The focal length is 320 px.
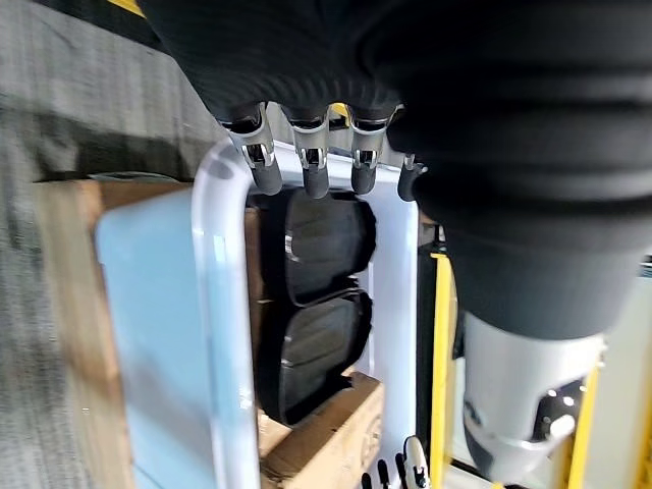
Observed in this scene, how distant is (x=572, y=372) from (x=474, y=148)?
4.6 cm

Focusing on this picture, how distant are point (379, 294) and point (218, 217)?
34.5 centimetres

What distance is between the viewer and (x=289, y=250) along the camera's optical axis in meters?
0.330

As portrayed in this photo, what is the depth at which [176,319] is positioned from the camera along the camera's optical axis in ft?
1.070

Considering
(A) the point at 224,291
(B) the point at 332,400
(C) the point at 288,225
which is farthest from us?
(B) the point at 332,400

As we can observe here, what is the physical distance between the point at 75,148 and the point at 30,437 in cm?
50.0

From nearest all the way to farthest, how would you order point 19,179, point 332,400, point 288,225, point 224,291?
1. point 224,291
2. point 288,225
3. point 332,400
4. point 19,179

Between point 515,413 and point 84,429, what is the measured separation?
74.1 cm

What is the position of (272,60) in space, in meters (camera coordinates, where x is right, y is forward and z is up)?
(-0.013, 0.071, 0.045)

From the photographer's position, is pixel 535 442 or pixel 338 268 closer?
pixel 535 442

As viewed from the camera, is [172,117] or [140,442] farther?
[172,117]

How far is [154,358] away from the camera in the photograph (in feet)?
1.237

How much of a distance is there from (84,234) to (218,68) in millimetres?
453

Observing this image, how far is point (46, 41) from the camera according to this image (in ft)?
1.651

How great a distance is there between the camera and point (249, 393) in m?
0.258

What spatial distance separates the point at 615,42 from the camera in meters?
0.039

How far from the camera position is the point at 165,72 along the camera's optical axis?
27.02 inches

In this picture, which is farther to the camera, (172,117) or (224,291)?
(172,117)

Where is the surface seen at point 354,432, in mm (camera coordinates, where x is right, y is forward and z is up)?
(29, 439, -233)

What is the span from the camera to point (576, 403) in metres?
0.063

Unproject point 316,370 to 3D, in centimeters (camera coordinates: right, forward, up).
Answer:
(-2.1, 40.1, -13.5)

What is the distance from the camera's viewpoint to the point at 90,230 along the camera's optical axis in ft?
1.358

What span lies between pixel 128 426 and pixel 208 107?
54.3 cm
